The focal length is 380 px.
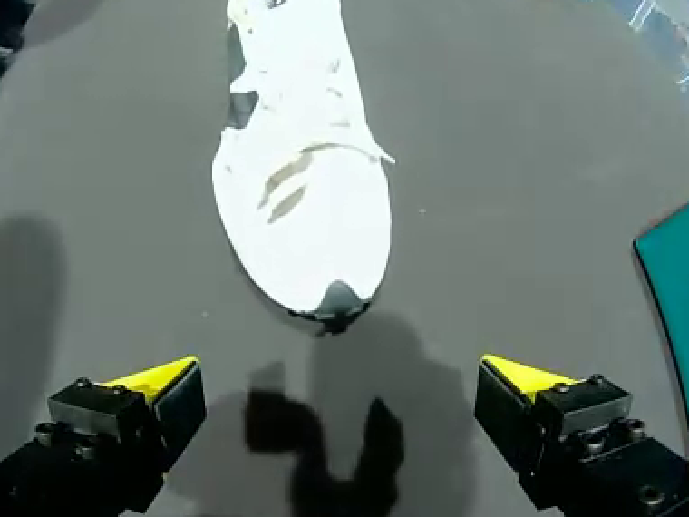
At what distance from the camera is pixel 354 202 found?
0.194 m

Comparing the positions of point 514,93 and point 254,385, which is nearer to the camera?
point 254,385

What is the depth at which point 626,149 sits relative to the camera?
32.5cm

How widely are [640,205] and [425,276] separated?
25.5 centimetres

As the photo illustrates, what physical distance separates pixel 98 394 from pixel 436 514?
21.9 cm

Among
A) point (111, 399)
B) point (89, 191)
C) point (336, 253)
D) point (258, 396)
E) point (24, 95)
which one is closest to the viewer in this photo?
point (111, 399)

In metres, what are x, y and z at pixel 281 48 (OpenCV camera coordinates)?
(-0.038, -0.127, 0.205)

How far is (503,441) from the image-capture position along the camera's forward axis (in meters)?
0.088

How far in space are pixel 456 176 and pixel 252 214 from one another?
0.167 meters

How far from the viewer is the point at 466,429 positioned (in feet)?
0.731

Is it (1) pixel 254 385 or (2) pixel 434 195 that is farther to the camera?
(2) pixel 434 195

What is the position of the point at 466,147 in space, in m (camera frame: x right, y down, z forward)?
(0.103, -0.091, 0.299)

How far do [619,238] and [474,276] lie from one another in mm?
162

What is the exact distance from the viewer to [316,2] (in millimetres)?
212

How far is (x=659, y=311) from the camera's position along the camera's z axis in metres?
0.262

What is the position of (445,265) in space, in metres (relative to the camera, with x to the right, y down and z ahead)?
(0.070, 0.006, 0.261)

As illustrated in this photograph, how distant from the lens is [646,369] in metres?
0.242

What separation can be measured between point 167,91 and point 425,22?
28.0 cm

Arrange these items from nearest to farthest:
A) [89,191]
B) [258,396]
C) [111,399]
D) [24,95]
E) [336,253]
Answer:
[111,399]
[336,253]
[258,396]
[89,191]
[24,95]

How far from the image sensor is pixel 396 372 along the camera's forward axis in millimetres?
233

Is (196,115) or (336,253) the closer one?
(336,253)

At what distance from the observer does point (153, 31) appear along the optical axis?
0.325 metres

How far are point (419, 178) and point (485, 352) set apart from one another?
13.7 cm
